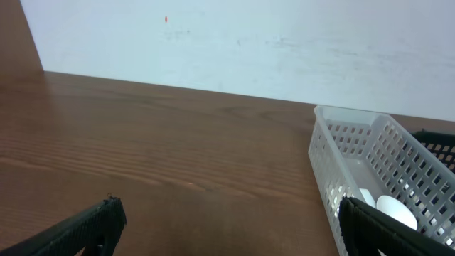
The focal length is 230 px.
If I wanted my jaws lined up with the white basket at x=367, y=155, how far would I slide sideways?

24.4 cm right

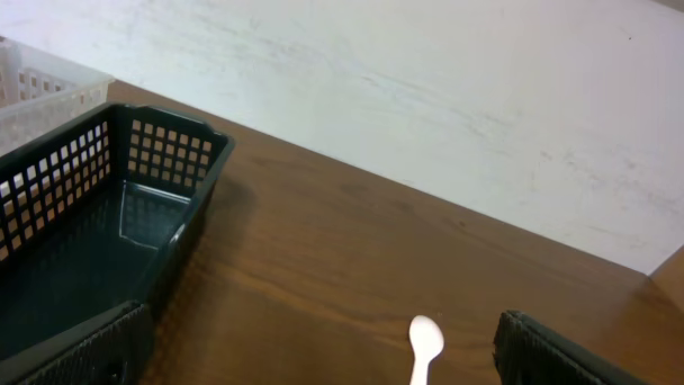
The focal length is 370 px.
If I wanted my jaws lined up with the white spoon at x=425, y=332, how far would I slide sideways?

9.9 cm right

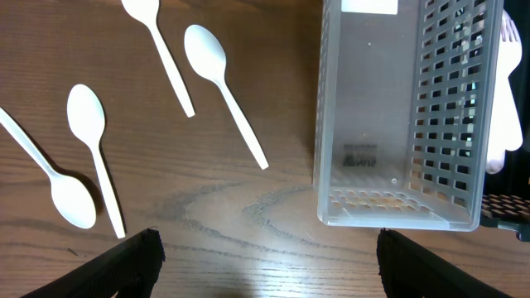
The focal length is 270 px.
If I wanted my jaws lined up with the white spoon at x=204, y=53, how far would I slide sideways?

6.5 cm left

